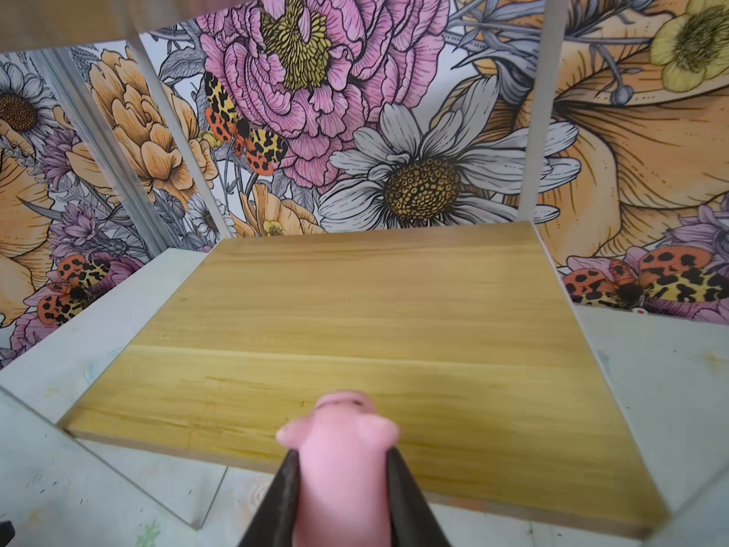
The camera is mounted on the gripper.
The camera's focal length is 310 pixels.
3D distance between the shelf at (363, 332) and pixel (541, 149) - 17 centimetres
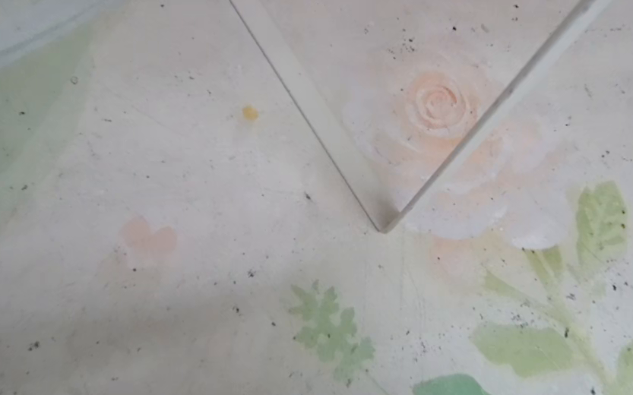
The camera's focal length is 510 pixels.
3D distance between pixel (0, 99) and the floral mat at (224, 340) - 10 centimetres
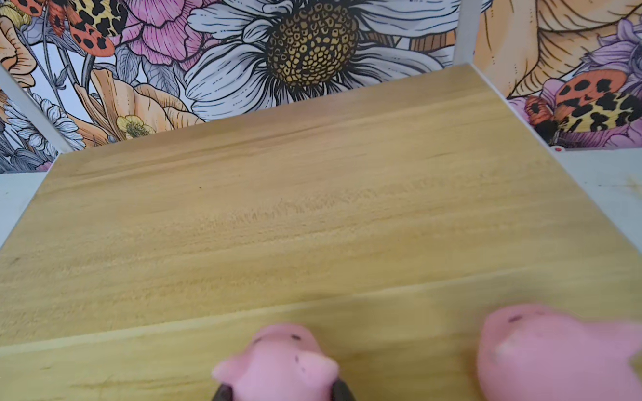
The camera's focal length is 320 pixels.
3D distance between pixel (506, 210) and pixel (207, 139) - 17 centimetres
